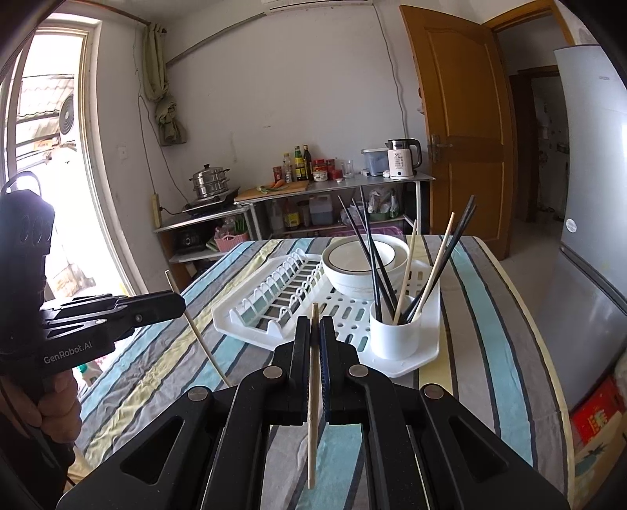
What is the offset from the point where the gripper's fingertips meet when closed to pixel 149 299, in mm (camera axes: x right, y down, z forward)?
(-112, -12, 8)

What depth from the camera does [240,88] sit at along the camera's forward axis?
1406 mm

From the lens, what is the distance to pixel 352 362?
87 mm

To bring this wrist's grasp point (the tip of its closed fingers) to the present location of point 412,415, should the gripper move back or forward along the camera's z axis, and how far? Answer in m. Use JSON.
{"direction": "back", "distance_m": 0.068}

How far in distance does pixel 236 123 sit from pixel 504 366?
1.956m

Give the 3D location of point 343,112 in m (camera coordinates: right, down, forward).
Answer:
(0.227, -1.077, 1.478)

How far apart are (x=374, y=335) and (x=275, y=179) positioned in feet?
5.242

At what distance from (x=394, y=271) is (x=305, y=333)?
27.5 cm

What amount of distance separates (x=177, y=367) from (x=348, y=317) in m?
0.296

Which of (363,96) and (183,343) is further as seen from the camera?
(363,96)

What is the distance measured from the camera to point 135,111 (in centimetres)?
108.1

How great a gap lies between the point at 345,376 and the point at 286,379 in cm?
2.1

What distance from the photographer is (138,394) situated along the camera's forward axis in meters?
0.270

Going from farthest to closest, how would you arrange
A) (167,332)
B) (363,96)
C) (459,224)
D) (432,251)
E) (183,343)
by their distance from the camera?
1. (363,96)
2. (432,251)
3. (167,332)
4. (183,343)
5. (459,224)

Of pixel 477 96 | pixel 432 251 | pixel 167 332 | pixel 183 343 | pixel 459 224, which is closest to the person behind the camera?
pixel 459 224

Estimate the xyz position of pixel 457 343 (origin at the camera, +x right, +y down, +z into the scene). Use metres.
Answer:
(0.210, 0.114, 0.289)

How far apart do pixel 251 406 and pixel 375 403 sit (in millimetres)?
37

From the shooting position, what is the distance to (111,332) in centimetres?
9.6

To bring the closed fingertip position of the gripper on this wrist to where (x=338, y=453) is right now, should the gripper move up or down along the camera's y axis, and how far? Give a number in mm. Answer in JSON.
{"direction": "down", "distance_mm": 161}

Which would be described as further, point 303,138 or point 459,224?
point 303,138

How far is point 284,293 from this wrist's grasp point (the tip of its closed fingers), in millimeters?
348

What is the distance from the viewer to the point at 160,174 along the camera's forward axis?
57.02 inches

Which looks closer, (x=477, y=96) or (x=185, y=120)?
(x=477, y=96)

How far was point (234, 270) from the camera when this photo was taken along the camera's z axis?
2.023 ft

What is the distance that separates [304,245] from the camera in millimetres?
671

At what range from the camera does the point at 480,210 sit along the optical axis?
54.93 inches

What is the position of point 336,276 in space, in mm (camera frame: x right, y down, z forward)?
(38, 20, 377)
